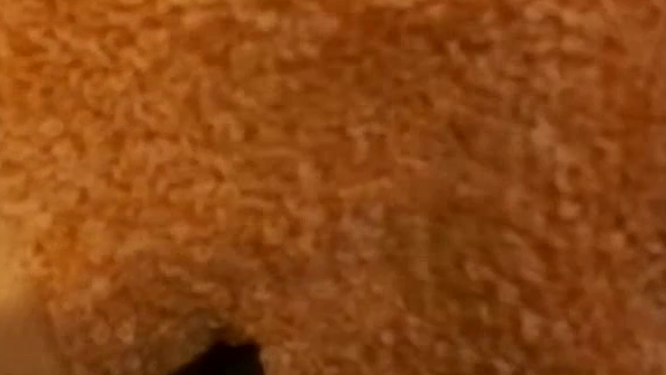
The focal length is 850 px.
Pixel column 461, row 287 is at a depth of 12 centimetres.
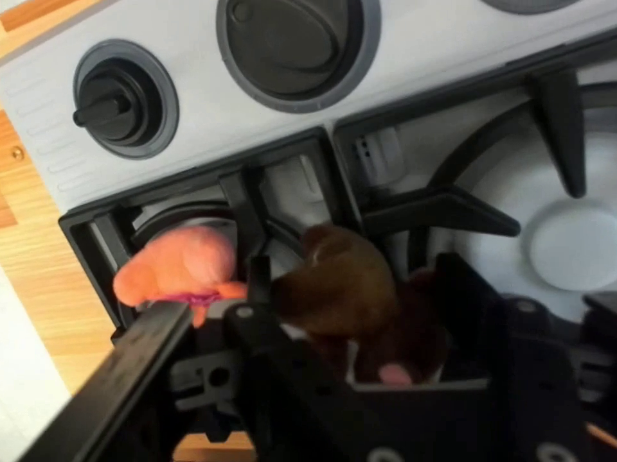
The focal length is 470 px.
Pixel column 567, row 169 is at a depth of 15 centimetres.
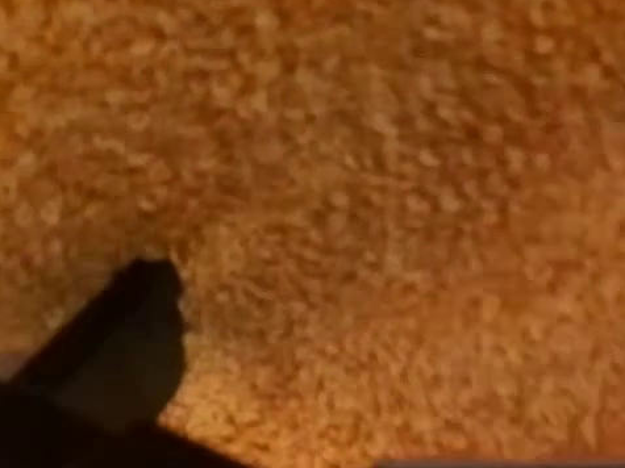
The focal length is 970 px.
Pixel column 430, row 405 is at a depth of 16 centimetres.
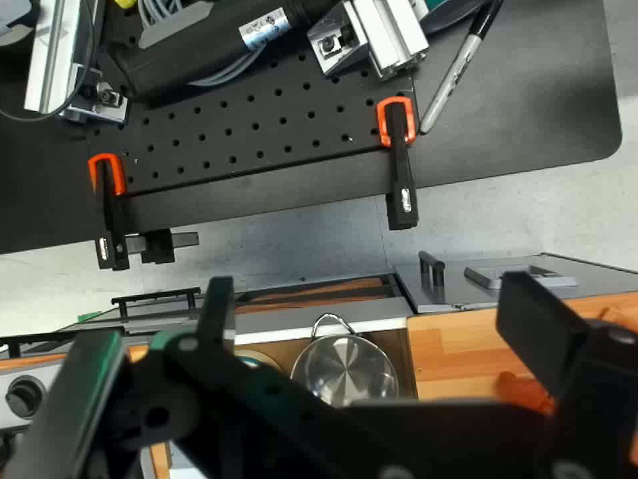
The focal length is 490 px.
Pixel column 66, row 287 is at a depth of 126 centimetres.
